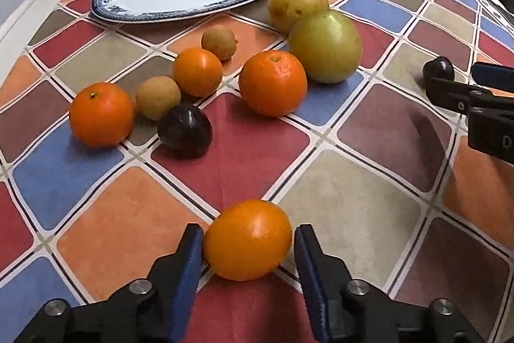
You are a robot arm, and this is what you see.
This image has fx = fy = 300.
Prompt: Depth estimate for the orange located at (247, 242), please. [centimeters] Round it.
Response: The camera is 11 centimeters from the orange located at (247, 242).

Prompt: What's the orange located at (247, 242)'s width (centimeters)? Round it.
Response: 4 centimeters wide.

